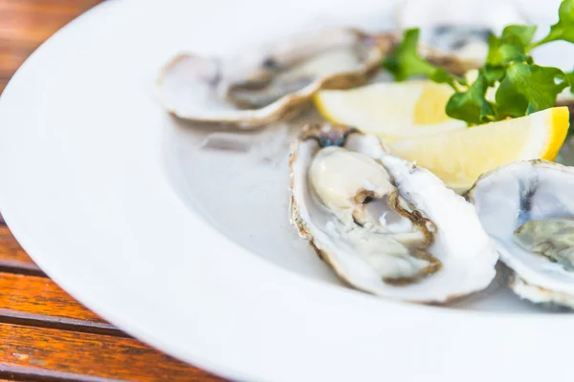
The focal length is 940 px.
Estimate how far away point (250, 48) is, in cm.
37.5
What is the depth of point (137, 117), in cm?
32.2
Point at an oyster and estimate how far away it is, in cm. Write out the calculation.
Pixel: (269, 77)
Edges: (160, 100), (391, 45)
Span in the image = sqrt((391 - 160)^2 + (100 - 45)^2) = 237 px
True span ≈ 9.2 cm
Depth = focal length * true span / span in the image = 940 * 9.2 / 237 = 36.5 cm
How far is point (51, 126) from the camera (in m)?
0.304
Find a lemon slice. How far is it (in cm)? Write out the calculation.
Pixel: (486, 145)
Edges: (394, 153), (566, 130)
Span in the image = sqrt((566 - 394)^2 + (153 - 130)^2) = 174 px
True span ≈ 5.7 cm
Depth = focal length * true span / span in the image = 940 * 5.7 / 174 = 30.8 cm
